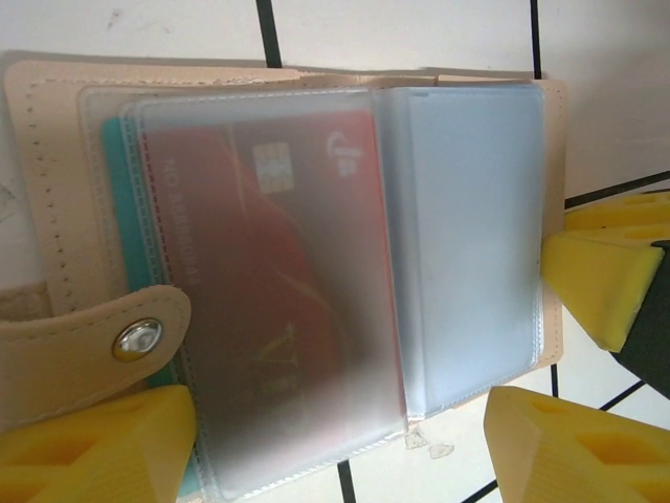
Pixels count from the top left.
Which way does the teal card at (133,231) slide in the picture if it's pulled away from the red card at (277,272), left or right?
Left

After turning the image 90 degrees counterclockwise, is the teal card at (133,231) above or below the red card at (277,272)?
Below

